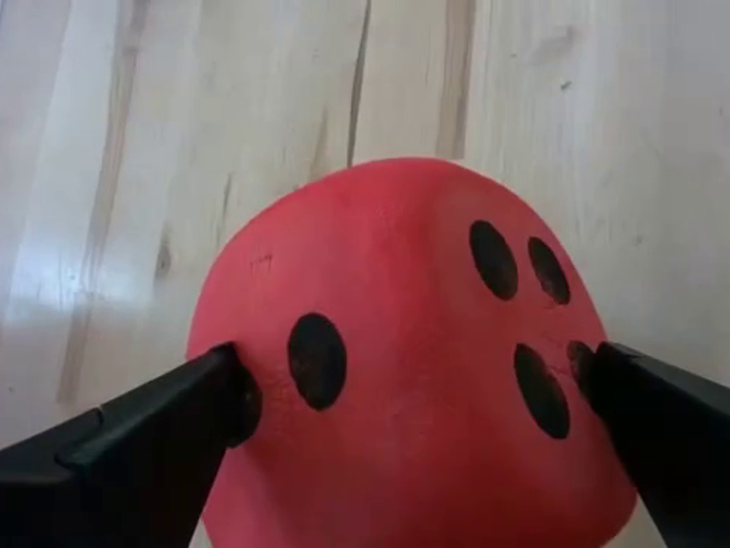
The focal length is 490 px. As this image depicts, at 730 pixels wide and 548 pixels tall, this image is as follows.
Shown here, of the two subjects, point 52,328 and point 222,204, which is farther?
point 52,328

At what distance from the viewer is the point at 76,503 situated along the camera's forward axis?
0.187 ft

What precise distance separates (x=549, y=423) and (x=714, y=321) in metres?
0.07

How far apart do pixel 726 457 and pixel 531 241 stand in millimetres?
53

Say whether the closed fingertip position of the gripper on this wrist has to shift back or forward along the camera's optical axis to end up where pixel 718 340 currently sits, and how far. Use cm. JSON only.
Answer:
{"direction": "forward", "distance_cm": 2.1}

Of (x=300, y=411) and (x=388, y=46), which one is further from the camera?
(x=388, y=46)

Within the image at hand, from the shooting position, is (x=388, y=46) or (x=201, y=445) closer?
(x=201, y=445)

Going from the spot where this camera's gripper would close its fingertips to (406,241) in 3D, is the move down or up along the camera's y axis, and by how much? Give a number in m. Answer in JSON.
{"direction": "up", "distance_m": 0.026}

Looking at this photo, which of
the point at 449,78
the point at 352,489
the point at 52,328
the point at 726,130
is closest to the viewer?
the point at 352,489

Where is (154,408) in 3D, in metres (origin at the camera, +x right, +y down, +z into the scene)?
(-0.032, 0.020, 0.074)

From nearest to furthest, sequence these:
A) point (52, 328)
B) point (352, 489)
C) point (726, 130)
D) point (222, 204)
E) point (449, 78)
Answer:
point (352, 489) < point (726, 130) < point (449, 78) < point (222, 204) < point (52, 328)

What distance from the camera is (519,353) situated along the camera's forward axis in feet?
0.30

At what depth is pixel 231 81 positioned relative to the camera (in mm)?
198

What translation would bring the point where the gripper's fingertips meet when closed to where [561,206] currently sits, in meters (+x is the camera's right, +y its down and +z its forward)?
(0.047, -0.041, 0.039)

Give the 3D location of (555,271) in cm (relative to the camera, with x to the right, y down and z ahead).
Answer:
(4.2, -0.1, 10.8)

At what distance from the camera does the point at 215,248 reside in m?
0.19

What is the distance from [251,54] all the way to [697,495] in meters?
0.20

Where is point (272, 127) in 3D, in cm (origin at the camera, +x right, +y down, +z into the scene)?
(-3.5, -5.6, 18.8)

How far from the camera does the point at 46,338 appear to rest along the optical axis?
0.21 meters

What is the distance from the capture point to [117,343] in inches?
7.85

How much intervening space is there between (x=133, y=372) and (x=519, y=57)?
18.2 cm

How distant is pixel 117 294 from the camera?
0.20 m

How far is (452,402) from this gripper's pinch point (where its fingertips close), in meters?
0.03

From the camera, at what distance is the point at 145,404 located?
7.6 cm

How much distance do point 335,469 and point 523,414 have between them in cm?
3.5

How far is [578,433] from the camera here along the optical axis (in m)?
0.09
